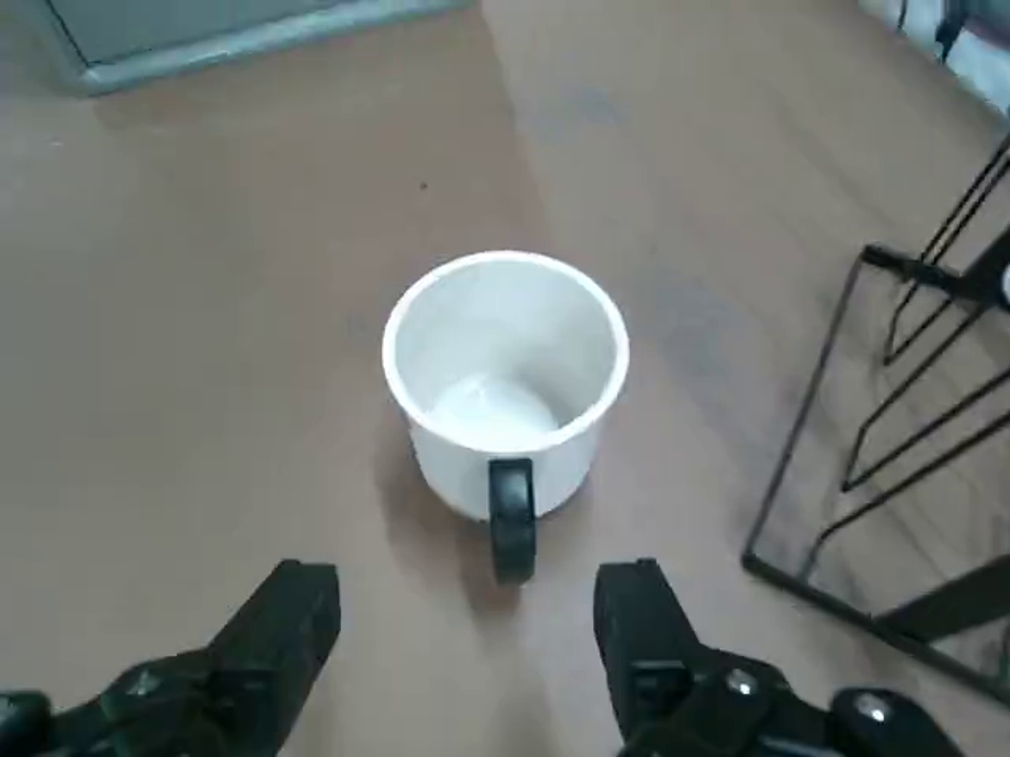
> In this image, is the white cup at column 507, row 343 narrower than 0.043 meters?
no
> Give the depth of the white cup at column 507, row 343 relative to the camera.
about 11.9 inches
